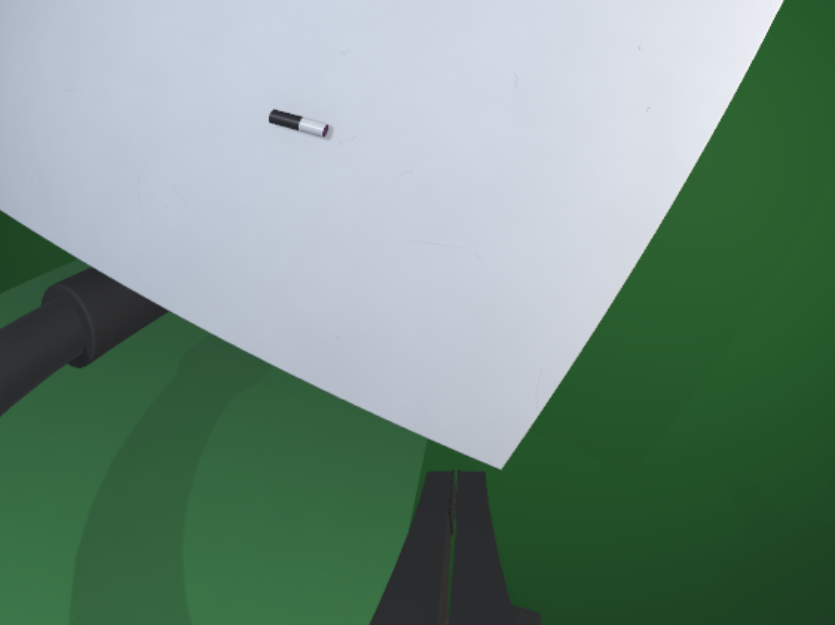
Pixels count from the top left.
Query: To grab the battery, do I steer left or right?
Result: left
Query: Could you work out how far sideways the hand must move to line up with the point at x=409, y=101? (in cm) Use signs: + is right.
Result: -4.3
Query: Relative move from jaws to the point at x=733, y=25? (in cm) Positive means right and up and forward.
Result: (+18.7, +18.8, +23.3)
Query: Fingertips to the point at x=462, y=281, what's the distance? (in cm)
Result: 22.6
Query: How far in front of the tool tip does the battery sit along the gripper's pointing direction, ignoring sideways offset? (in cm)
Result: 22.3
